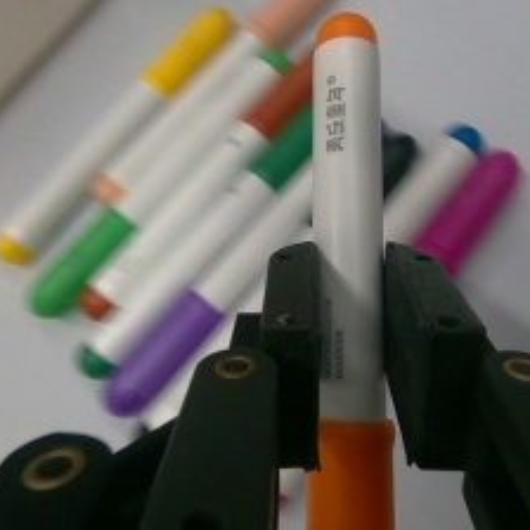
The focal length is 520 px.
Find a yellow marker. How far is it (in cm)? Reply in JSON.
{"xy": [46, 209], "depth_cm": 20.0}
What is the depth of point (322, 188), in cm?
11.1
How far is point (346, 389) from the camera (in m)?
0.09
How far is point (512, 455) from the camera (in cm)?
5.8
